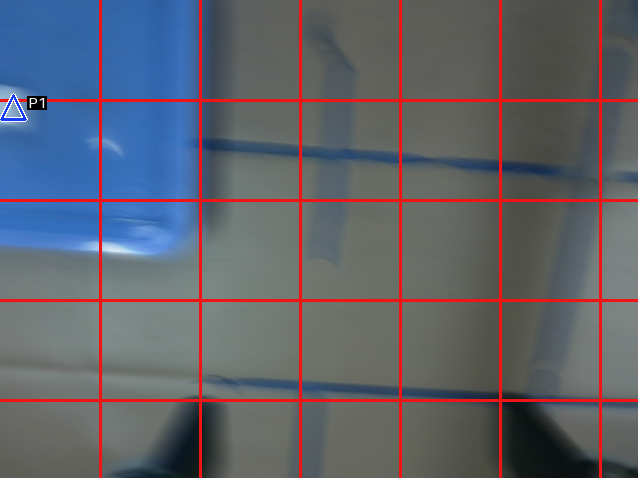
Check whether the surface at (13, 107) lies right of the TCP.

No

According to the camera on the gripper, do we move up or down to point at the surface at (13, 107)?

Up

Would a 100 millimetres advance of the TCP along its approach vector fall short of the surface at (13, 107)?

Yes

